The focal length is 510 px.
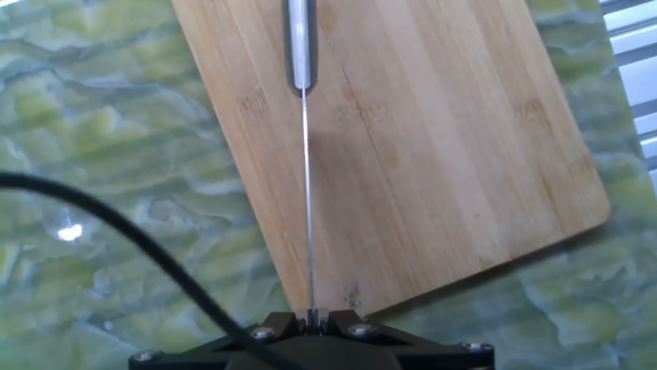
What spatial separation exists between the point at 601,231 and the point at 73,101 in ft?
1.340

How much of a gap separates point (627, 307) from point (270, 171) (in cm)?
27.7

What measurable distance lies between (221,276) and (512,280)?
0.710 feet

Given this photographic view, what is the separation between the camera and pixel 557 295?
0.381 metres

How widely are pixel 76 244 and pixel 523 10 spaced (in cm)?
37.3

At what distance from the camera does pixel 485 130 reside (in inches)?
14.45

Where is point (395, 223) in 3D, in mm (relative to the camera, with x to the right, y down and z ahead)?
(48, 28, 368)

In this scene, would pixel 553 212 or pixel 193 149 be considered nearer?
pixel 553 212

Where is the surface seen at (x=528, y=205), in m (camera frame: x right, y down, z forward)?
(0.141, 0.014, 0.366)

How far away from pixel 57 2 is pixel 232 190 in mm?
201

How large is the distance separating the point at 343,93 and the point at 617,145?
20.5cm

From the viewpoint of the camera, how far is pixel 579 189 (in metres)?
0.365

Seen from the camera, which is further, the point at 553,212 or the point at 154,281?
the point at 154,281

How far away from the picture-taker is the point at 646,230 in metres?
0.379

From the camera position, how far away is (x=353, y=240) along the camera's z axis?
369 millimetres

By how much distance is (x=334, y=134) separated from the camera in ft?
1.215

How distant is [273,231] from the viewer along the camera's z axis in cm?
37.1

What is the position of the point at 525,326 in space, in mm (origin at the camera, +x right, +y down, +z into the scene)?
(144, 103, 381)

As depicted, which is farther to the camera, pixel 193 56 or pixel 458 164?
pixel 193 56

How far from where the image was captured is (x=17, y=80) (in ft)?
1.306

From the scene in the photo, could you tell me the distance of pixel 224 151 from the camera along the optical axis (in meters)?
0.391
